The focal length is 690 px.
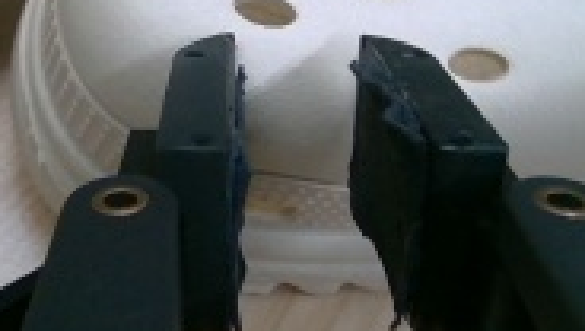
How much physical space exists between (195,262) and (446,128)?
3.2 centimetres

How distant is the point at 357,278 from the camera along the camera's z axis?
0.500 feet

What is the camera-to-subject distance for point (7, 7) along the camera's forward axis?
168mm

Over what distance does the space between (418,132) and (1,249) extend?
0.329 ft

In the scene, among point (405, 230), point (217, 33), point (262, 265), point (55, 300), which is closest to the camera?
point (55, 300)

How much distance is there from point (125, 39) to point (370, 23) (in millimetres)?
41

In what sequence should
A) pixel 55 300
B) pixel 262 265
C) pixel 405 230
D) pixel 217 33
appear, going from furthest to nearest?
pixel 262 265, pixel 217 33, pixel 405 230, pixel 55 300

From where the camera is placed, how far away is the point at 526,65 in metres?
0.117

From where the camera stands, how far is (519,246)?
7.2 cm

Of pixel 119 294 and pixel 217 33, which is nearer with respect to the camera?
pixel 119 294

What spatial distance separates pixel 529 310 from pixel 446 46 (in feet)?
0.189

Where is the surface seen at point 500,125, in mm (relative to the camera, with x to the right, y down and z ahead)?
(34, -7, 117)

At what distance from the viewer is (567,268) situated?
0.217ft

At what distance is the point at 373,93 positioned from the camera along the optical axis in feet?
0.305

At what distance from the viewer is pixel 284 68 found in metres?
0.109

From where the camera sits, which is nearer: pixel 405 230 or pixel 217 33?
pixel 405 230

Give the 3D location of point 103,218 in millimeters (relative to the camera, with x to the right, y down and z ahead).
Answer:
(-19, 5, 68)

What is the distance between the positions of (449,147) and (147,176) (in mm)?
34

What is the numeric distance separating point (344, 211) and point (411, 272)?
0.141 ft

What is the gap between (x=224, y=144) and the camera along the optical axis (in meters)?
0.076

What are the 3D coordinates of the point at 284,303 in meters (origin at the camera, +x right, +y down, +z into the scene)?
(-0.002, 0.030, 0.158)

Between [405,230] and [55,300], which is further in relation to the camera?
[405,230]

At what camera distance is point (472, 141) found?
78 millimetres
